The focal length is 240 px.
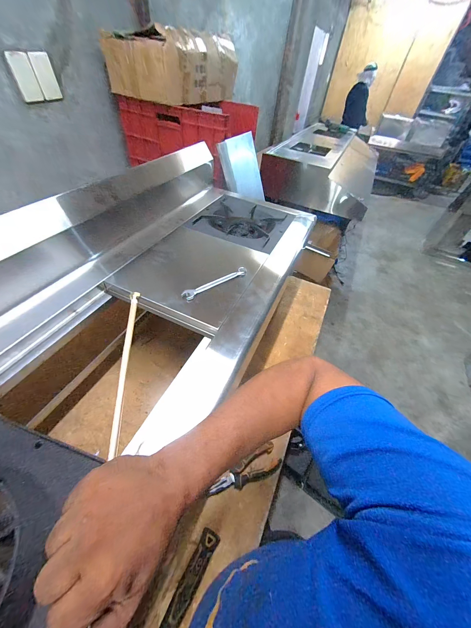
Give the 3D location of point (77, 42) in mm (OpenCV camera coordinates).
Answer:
(-568, -977, 852)

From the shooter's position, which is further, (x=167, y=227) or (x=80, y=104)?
(x=80, y=104)

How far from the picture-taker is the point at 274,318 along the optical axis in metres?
0.898

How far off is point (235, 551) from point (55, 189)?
53.05 inches

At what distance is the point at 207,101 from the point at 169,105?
21.3 cm

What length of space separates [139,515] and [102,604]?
4.5 cm

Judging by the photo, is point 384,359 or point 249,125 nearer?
point 249,125

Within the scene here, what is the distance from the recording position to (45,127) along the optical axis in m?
0.884

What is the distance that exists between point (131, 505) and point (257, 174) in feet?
4.263

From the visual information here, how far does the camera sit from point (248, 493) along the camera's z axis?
1.699 feet

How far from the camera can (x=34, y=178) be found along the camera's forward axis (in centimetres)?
91.2

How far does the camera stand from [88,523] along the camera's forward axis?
169 millimetres

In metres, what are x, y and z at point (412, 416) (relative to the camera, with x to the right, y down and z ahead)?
(1.129, 0.657, 1.510)

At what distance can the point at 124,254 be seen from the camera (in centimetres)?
77.4

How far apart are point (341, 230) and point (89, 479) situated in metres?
2.098

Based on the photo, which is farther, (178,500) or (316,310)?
(316,310)

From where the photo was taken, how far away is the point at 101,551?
0.159 metres

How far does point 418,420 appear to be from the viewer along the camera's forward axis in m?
1.505

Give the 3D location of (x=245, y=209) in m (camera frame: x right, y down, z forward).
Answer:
(0.036, -0.381, 0.863)

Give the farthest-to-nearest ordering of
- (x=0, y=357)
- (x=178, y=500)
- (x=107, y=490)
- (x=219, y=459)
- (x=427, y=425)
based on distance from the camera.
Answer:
(x=427, y=425) > (x=0, y=357) > (x=219, y=459) > (x=178, y=500) > (x=107, y=490)

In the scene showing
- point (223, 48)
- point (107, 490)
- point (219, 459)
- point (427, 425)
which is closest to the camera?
point (107, 490)

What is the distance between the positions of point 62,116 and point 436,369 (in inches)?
103.74

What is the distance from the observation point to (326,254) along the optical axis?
1597mm
